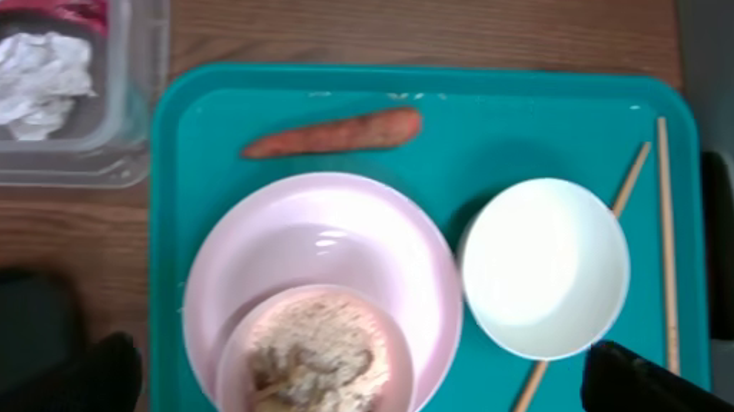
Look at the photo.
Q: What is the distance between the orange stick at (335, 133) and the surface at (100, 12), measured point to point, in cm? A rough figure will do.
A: Estimated: 17 centimetres.
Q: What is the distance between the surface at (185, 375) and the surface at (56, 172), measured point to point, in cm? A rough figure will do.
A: Estimated: 16 centimetres.
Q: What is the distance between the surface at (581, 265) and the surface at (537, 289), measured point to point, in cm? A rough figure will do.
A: Estimated: 4 centimetres.
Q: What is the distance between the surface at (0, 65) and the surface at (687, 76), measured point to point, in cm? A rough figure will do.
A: Estimated: 50 centimetres.
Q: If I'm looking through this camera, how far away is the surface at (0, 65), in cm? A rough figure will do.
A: About 27 centimetres.
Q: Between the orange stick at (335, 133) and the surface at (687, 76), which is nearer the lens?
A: Looks like the orange stick at (335, 133).
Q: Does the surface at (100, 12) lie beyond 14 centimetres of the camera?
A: yes
